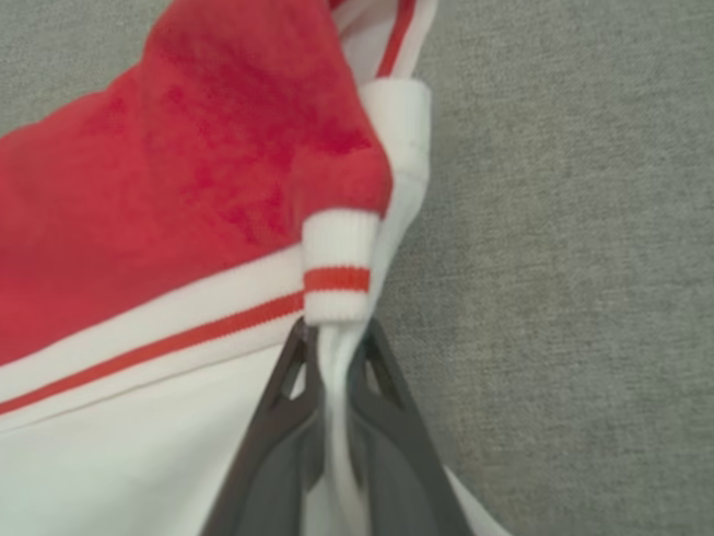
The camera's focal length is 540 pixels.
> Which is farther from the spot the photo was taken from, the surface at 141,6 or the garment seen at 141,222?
The surface at 141,6
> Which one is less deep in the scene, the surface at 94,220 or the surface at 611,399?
The surface at 611,399
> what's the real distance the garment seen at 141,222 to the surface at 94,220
About 0.5 inches
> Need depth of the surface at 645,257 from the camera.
About 4.8 inches
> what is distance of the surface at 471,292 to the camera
About 4.9 inches
